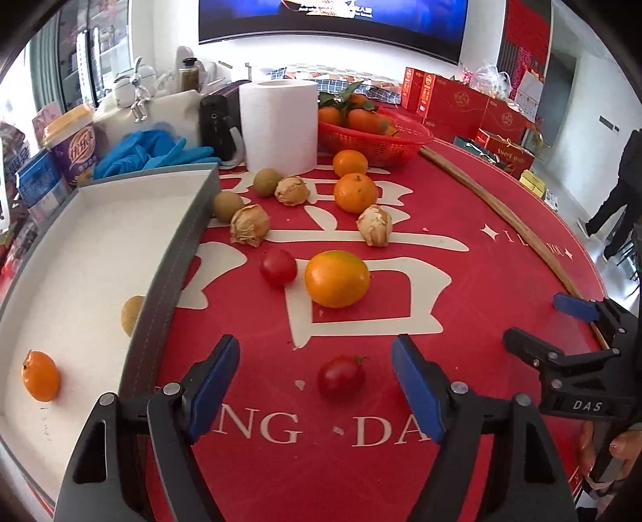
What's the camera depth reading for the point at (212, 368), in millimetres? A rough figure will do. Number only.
83
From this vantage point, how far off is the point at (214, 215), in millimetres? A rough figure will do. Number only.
187
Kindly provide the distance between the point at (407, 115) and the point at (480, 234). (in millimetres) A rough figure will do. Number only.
1277
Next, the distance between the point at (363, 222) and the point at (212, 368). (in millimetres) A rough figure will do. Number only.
139
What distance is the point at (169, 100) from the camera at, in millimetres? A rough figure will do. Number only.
188
